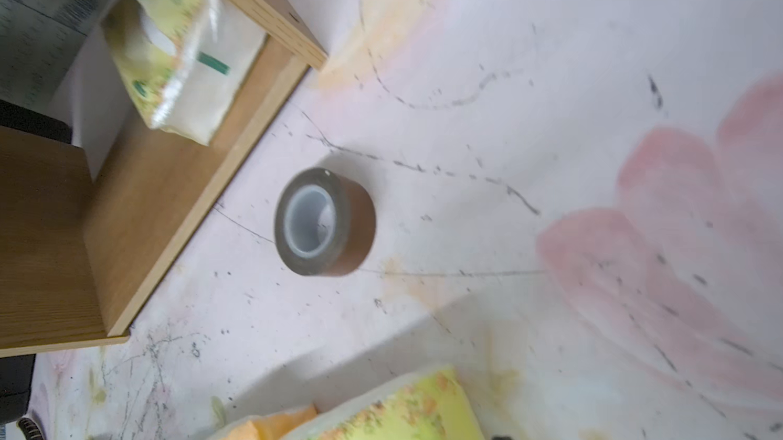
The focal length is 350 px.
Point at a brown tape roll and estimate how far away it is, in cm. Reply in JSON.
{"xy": [326, 216], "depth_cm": 19.2}
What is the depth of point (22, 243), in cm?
32.8
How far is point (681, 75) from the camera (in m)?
0.132
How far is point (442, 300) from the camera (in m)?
0.177
